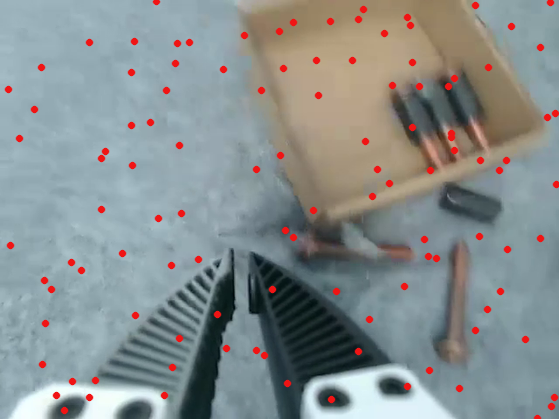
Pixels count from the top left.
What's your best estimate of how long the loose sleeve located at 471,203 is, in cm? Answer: Approx. 3.8 centimeters
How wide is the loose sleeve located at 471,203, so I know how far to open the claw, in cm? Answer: Approx. 1.8 centimeters
